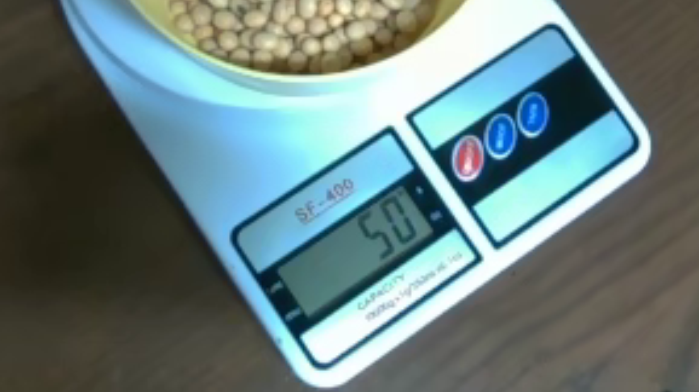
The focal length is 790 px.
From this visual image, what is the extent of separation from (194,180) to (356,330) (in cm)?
7.4

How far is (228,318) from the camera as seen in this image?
0.276m

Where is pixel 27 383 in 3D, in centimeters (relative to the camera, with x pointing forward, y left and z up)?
(26.5, 11.1, -6.4)

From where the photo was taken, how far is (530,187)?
27.9 cm

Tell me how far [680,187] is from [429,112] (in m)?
0.103

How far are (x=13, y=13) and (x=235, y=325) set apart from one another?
15.0cm

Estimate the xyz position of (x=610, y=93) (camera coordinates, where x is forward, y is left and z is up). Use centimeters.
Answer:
(28.9, -9.4, 3.7)

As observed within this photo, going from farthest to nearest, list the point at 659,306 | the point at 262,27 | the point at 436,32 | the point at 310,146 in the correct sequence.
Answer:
the point at 659,306 → the point at 310,146 → the point at 262,27 → the point at 436,32

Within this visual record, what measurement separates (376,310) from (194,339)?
65mm

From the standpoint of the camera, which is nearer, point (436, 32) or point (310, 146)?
point (436, 32)

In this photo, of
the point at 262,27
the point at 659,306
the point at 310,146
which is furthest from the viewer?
the point at 659,306

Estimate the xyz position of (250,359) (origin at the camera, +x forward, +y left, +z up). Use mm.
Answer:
(273, 35, -57)

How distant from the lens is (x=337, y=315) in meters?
0.262

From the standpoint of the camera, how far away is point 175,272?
10.97 inches

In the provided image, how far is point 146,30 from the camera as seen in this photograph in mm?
259

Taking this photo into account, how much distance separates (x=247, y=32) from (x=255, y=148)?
0.041m

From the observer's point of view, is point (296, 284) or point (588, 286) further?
point (588, 286)

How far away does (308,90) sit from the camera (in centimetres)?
24.0

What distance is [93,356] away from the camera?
0.883 ft

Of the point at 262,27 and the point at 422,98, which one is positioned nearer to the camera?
the point at 262,27

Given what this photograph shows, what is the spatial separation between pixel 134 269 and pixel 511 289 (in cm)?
13.5

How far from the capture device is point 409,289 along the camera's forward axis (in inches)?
10.50

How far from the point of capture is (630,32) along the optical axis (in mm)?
317
